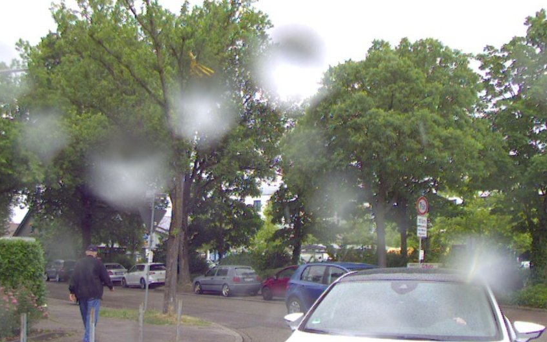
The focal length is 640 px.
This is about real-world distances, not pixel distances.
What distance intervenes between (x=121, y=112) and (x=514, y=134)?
13.5m

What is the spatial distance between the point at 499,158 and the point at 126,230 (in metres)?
39.8

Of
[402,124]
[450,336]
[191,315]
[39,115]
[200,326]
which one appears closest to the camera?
[450,336]

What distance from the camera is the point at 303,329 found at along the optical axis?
194 inches

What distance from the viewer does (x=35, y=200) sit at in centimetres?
4345

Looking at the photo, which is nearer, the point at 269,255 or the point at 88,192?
the point at 269,255

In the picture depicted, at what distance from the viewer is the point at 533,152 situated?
72.9 ft

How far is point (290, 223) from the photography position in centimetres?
3681

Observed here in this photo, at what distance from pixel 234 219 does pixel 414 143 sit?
21603 millimetres

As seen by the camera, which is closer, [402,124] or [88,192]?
[402,124]

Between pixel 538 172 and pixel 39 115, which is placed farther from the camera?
pixel 39 115

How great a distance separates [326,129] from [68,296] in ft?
38.9

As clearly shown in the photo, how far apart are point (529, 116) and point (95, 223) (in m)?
32.6

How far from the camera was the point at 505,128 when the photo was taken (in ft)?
76.1

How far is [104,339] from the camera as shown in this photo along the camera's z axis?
1029 centimetres

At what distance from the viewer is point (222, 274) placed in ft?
95.0

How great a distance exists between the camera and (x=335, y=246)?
32.4 m

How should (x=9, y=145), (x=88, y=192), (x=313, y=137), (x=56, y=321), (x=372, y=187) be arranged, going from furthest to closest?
(x=88, y=192), (x=9, y=145), (x=372, y=187), (x=313, y=137), (x=56, y=321)

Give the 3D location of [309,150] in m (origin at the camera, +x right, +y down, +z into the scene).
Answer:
(1.07, -0.60, 21.10)

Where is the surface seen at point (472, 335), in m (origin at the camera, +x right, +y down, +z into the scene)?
(1.35, 1.10, 4.51)

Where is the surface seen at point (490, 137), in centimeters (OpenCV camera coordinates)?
(690, -95, 2206)

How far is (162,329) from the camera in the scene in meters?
12.7

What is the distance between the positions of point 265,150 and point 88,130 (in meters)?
15.8
